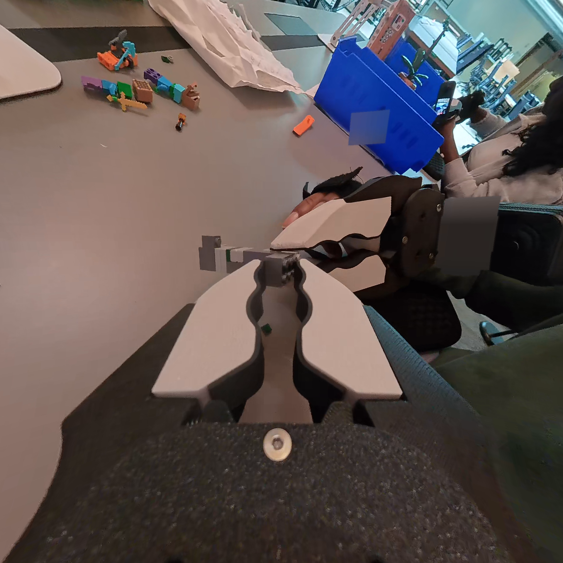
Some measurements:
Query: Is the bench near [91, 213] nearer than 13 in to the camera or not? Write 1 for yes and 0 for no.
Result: 1
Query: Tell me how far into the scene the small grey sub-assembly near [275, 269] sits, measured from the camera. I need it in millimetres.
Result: 128 mm
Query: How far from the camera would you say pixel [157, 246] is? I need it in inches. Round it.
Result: 8 in
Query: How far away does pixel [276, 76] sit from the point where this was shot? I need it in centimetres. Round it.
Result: 41 cm
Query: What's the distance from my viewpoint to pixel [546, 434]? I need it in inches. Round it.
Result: 7 in
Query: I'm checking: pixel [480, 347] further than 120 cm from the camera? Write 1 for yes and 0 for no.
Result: 1
